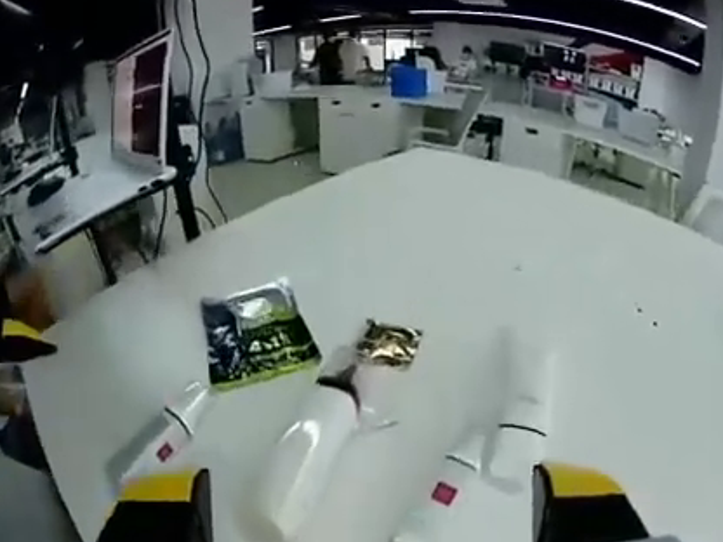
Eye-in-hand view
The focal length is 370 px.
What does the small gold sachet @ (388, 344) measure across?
6.3 centimeters.
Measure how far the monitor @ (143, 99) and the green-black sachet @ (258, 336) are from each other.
48.9 centimeters.
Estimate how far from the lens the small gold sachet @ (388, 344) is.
38.5 centimeters.
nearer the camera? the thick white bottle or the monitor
The thick white bottle.
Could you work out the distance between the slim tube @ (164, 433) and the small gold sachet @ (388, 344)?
23.9 centimeters.
